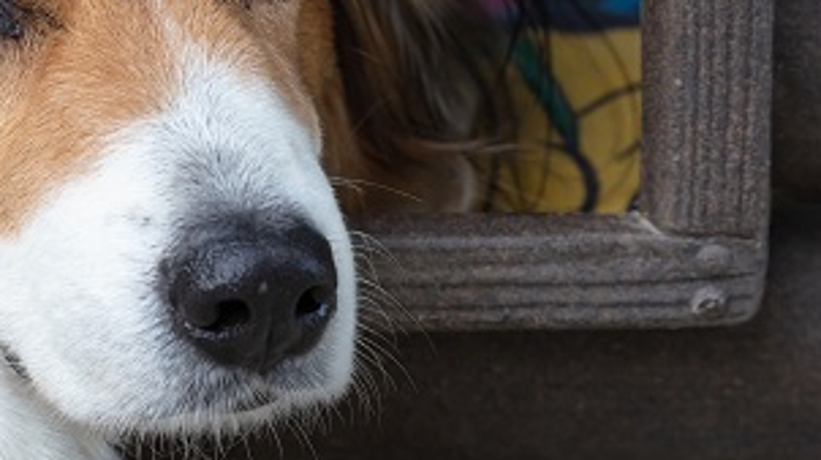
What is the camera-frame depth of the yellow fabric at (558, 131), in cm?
301.0
